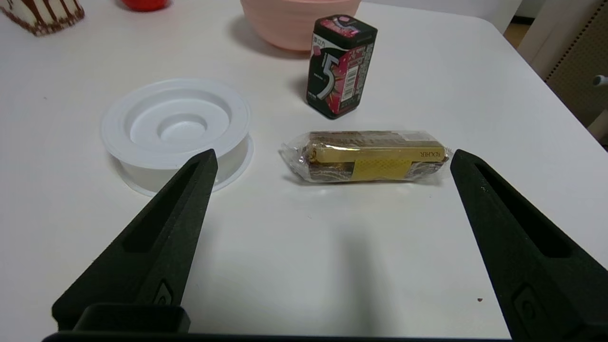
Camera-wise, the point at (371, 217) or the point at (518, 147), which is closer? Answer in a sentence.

The point at (371, 217) is nearer.

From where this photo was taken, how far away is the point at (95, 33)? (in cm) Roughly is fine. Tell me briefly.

37 centimetres or so.

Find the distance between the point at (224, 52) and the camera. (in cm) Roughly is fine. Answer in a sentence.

That's 37 centimetres.

